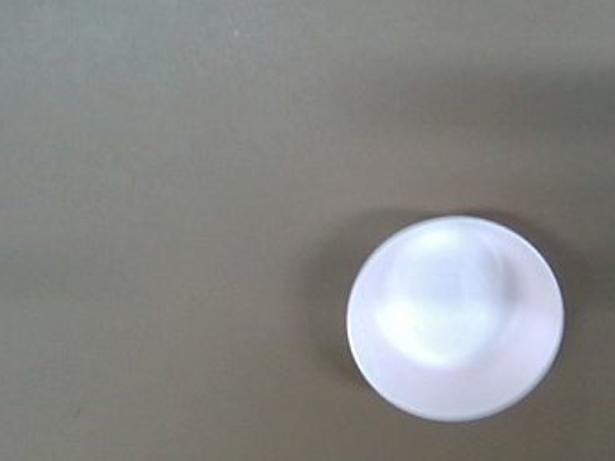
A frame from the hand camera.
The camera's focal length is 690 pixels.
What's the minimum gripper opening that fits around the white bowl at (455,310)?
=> Best guess: 12.3 centimeters.
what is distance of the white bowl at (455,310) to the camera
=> 41.6 centimeters, roughly.
